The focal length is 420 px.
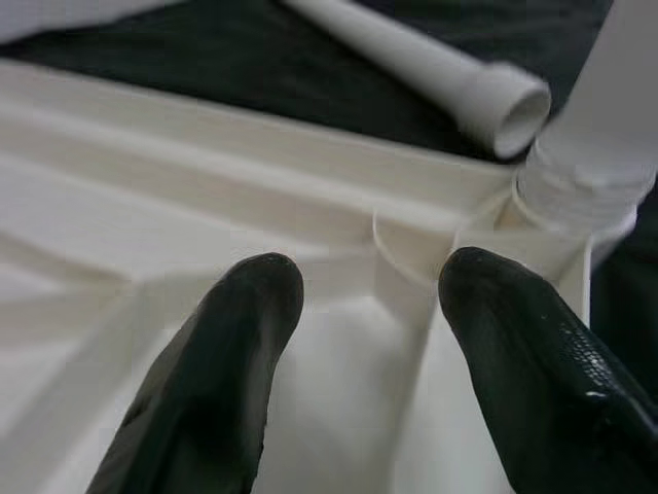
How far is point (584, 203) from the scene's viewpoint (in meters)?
0.177

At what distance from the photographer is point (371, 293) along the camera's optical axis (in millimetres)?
181

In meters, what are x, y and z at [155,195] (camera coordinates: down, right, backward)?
(-0.029, -0.097, -0.227)

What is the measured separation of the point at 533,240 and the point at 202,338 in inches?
6.25

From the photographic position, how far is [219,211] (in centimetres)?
21.8

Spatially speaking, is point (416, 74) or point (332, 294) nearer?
point (332, 294)

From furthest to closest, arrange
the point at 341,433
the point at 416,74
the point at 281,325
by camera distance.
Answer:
the point at 416,74
the point at 341,433
the point at 281,325

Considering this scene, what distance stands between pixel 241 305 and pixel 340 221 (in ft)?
0.452

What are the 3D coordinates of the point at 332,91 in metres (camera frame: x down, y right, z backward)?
(-0.115, 0.000, -0.307)

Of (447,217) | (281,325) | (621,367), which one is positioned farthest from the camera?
(447,217)

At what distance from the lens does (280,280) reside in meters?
0.091

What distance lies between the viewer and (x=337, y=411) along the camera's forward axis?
141 mm

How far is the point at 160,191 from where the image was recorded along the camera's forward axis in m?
0.228

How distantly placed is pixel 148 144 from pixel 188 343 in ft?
0.727

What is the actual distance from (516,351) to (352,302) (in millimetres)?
114

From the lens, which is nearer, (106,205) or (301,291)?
(301,291)

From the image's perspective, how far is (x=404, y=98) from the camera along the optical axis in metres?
0.298

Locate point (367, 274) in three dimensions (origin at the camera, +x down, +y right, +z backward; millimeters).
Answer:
(12, 15, -186)

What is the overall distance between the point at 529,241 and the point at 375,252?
0.067 m

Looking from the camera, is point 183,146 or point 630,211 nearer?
point 630,211

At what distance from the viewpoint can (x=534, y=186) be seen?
7.57 inches

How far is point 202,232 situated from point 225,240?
15 mm

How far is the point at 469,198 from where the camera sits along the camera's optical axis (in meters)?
0.206
